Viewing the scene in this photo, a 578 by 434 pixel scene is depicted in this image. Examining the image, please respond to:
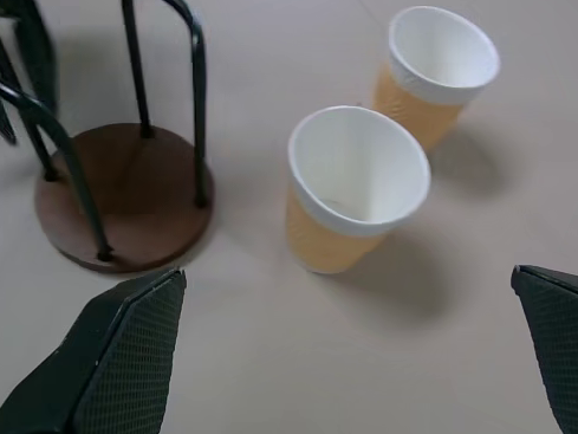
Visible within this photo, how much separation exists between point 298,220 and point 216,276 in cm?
6.4

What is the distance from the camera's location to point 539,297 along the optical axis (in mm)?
91

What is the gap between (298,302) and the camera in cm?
28.4

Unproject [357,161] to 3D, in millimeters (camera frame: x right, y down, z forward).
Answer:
(42, -34, 286)

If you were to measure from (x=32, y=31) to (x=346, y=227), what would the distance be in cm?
18.9

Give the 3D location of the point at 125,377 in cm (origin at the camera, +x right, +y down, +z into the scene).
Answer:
(-2.5, 2.4, 7.0)

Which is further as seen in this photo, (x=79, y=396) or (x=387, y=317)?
(x=387, y=317)

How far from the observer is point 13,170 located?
289 millimetres

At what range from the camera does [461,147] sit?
0.374 meters

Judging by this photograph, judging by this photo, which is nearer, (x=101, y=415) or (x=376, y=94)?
(x=101, y=415)

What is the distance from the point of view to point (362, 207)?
1.026 ft

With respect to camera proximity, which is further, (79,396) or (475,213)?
(475,213)

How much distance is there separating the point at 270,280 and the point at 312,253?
1.32 inches

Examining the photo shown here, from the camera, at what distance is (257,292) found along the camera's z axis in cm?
28.2

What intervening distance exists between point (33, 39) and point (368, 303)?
23.8 centimetres

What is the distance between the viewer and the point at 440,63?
33.6 centimetres

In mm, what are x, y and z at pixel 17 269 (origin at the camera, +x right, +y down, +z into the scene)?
(-152, 29, 261)

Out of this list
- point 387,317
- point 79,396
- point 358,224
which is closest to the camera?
point 79,396

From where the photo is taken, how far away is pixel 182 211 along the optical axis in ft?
0.963

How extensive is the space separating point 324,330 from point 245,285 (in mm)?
55

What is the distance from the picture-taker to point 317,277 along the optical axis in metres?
0.294

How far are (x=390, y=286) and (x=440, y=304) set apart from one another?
0.112 ft

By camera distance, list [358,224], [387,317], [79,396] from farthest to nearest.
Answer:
1. [387,317]
2. [358,224]
3. [79,396]
